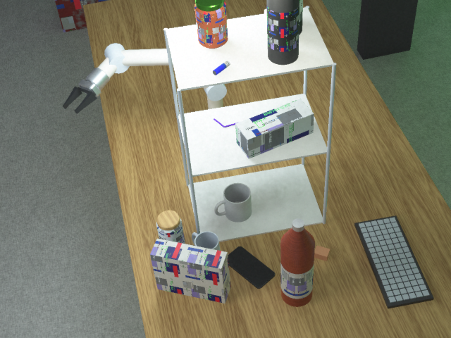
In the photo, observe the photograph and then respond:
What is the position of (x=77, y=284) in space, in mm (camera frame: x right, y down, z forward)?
(-598, 468, 2894)

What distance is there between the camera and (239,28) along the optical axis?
1860 millimetres

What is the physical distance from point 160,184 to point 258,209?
0.34 m

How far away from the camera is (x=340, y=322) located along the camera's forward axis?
193.6 cm

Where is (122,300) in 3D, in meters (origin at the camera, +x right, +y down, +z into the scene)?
(-0.404, 0.518, 2.830)

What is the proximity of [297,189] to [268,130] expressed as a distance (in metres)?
0.40

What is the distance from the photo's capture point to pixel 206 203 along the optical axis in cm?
225.1

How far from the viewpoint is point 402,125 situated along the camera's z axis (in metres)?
3.42

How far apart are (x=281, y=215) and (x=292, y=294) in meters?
0.33

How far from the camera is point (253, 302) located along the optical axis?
6.551 feet

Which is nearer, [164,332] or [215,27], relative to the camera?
[215,27]

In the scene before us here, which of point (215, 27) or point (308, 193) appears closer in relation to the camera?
point (215, 27)

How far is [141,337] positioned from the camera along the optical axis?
271.0cm

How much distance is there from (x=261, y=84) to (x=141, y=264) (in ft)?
2.89

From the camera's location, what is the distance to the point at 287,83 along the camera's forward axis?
263.7cm

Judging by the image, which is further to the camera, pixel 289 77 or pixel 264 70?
pixel 289 77

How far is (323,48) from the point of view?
70.08 inches
